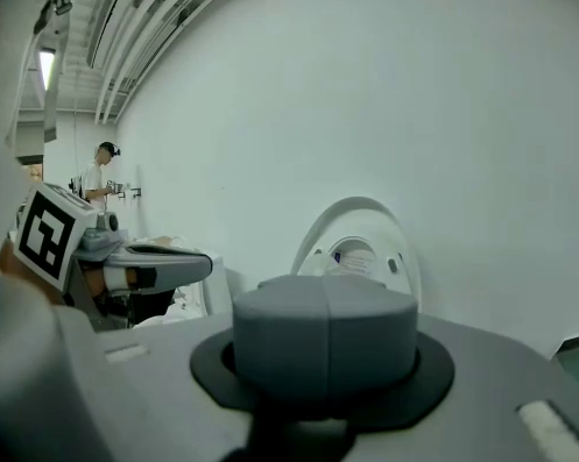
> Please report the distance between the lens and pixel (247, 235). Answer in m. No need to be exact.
0.83
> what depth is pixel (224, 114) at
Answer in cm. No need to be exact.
78
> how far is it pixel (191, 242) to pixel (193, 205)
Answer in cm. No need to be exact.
25
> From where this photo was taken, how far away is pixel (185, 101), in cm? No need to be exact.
97
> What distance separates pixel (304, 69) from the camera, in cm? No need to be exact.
52
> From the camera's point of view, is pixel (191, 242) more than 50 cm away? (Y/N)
Y.
